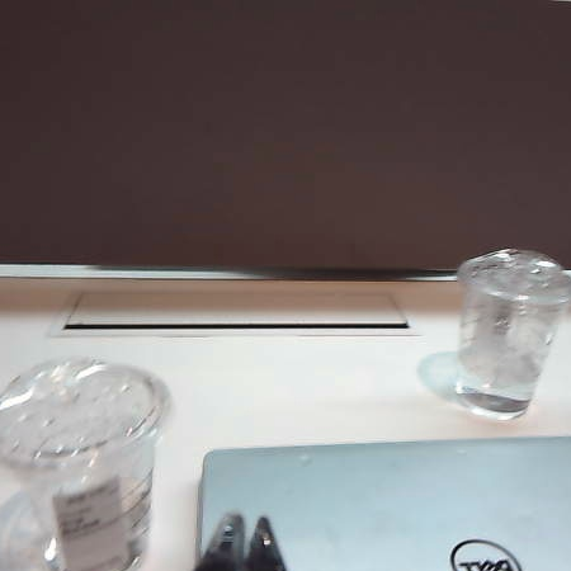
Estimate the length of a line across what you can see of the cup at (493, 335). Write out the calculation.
Physical size ≈ 14.9 cm
Edge pixels: (463, 404), (531, 252)
Apparent size = sqrt((531 - 463)^2 + (404 - 252)^2) = 167 px
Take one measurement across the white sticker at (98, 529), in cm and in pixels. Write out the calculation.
Physical size ≈ 3.3 cm
Edge pixels: (58, 535), (123, 526)
Apparent size = sqrt((123 - 58)^2 + (535 - 526)^2) = 66 px
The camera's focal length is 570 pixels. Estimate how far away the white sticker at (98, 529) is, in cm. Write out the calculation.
Distance from the camera = focal length * physical size / apparent size = 570 * 3.3 / 66 = 28.5 cm
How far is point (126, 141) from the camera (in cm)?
65.7
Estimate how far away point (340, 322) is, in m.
0.662
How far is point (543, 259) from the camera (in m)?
0.510
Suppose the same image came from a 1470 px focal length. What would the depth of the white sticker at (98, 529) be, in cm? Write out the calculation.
Distance from the camera = focal length * physical size / apparent size = 1470 * 3.3 / 66 = 73.5 cm
